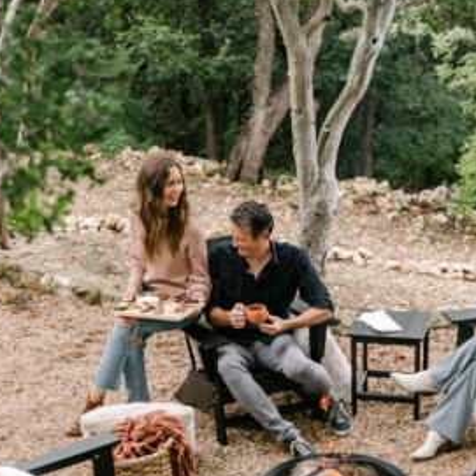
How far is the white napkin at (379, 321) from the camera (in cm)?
546.9
